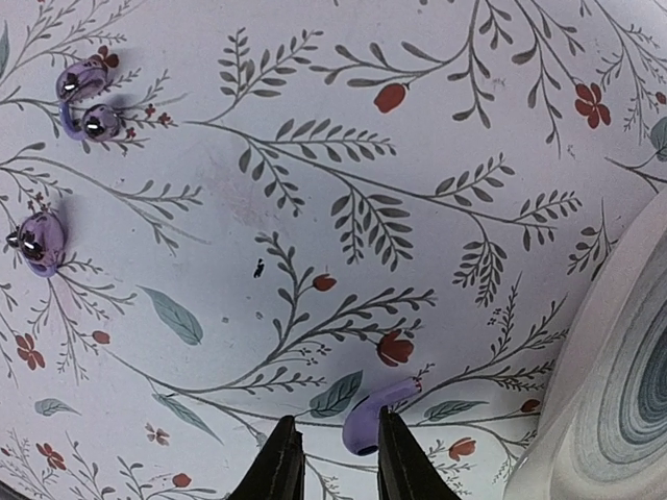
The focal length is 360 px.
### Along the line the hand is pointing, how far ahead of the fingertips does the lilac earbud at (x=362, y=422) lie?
0.9 cm

